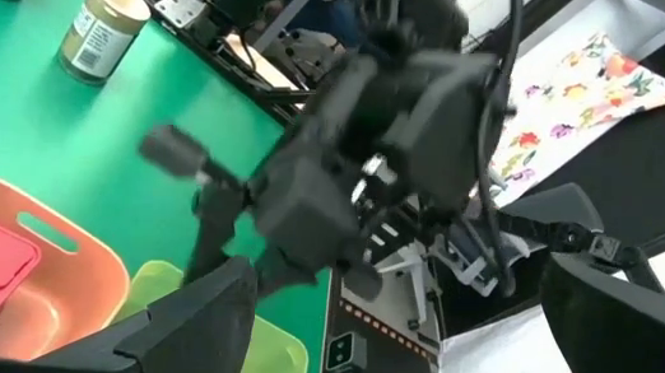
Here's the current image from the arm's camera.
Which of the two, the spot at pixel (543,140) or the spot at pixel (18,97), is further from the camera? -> Of the spot at pixel (543,140) and the spot at pixel (18,97), the camera is farther from the spot at pixel (543,140).
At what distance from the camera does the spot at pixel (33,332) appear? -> Along the camera's viewing axis, the spot at pixel (33,332) is 0.33 meters out.
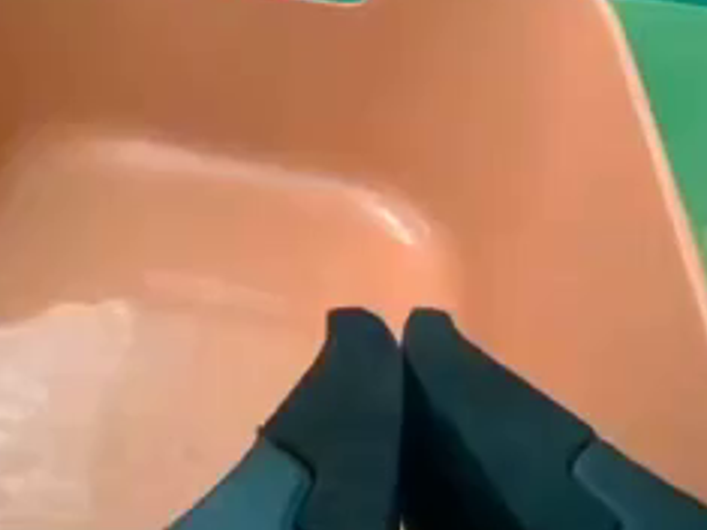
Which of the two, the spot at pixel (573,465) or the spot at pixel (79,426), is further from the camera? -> Of the spot at pixel (573,465) and the spot at pixel (79,426), the camera is farther from the spot at pixel (79,426).
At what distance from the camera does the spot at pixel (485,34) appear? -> Along the camera's viewing axis, the spot at pixel (485,34) is 0.23 meters out.
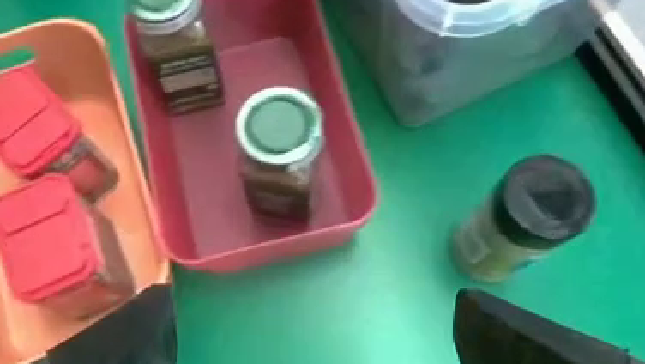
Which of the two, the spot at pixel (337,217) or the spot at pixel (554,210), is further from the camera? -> Of the spot at pixel (337,217) and the spot at pixel (554,210), the camera is farther from the spot at pixel (337,217).
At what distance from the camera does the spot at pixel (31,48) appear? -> Along the camera's viewing axis, the spot at pixel (31,48) is 0.35 meters out.
